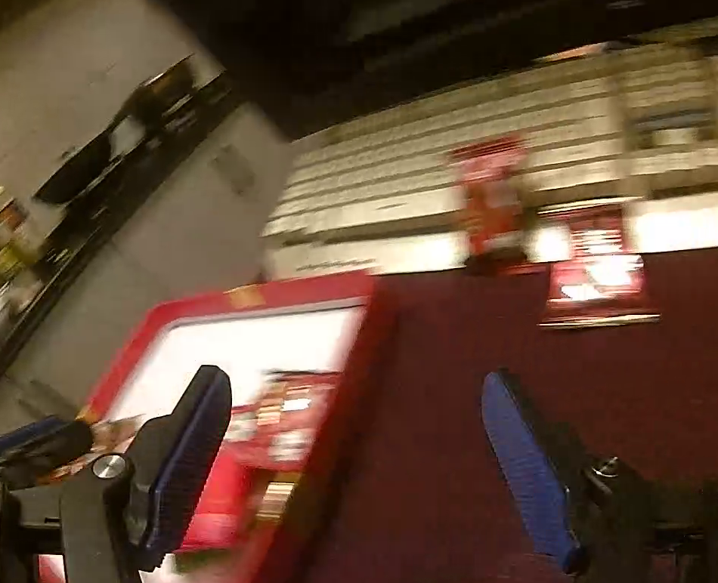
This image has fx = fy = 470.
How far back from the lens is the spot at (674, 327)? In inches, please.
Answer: About 7 inches.
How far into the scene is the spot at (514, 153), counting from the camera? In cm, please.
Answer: Maybe 23 centimetres.
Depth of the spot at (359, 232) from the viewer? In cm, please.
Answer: I'd estimate 33 centimetres.
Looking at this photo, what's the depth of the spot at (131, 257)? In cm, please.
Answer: 97 centimetres from the camera.
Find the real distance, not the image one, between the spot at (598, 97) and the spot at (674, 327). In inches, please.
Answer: Approximately 6 inches.
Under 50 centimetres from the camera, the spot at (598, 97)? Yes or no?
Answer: yes
